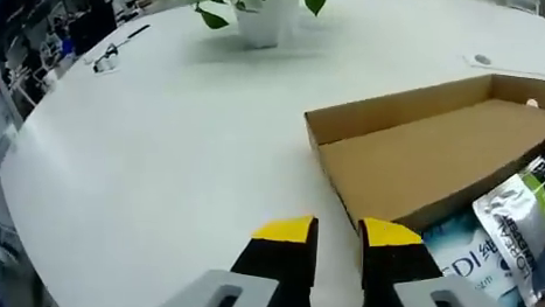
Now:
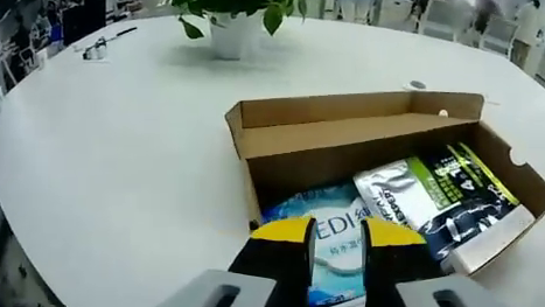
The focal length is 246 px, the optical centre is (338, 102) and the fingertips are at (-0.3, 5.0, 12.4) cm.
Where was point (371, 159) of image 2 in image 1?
[482, 176]
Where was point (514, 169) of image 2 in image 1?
out of view
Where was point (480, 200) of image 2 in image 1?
out of view
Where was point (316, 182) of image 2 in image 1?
[434, 217]
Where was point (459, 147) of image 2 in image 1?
out of view
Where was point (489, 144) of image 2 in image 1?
out of view
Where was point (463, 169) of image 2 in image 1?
out of view
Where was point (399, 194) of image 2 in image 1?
[520, 218]
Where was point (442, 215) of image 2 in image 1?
out of view
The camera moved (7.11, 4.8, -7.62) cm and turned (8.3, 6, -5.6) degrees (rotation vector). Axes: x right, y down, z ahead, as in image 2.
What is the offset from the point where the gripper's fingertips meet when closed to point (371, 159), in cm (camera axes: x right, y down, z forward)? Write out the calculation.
In image 1: (482, 176)
Lens distortion: too large to triangulate
Depth by eye: about 24.8 cm
Right of the camera: about 3.4 cm
Down from the camera: about 5.9 cm
From the fingertips = (right, down, depth) - fingertips = (3.4, 5.9, 24.8) - (-0.3, 5.0, 12.4) = (3.7, 0.9, 12.4) cm
If I closed now, would that point be between the fingertips? no
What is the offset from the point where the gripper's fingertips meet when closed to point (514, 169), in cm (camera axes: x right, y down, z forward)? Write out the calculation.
In image 1: out of view, so can't triangulate
Depth by eye: about 23.4 cm
Right of the camera: about 21.2 cm
Down from the camera: about 8.1 cm
From the fingertips = (right, down, depth) - fingertips = (21.2, 8.1, 23.4) - (-0.3, 5.0, 12.4) = (21.5, 3.1, 11.0) cm
If I closed now, would that point be between the fingertips? no
